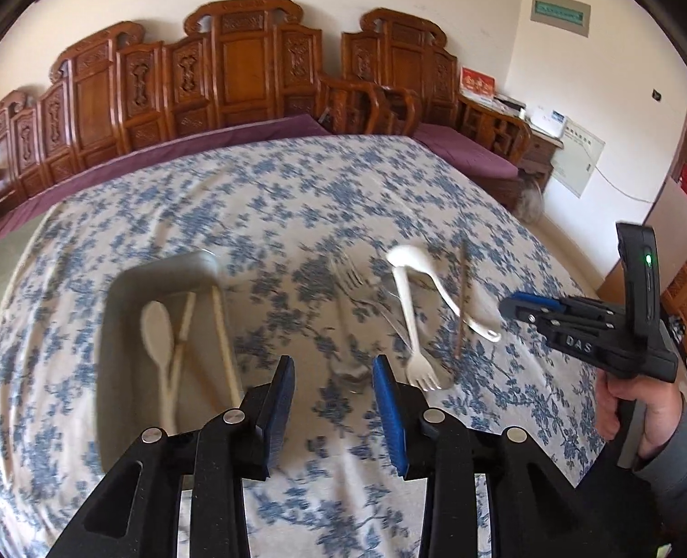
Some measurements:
> How far off is point [330, 241] from whoever took this picture (mm)? Roughly is fine.
357
> Looking at this photo, what's the depth of point [302, 160] (mm)? Roughly is fine.
526
> How far off is point [451, 281] from whoever took this picture (mm)? Roughly is fine.
331
> In this picture, how far from the camera is point [557, 372] (mm)? Roughly is fine.
251
> Nearer to camera: point [129, 336], or point [330, 476]?
point [330, 476]
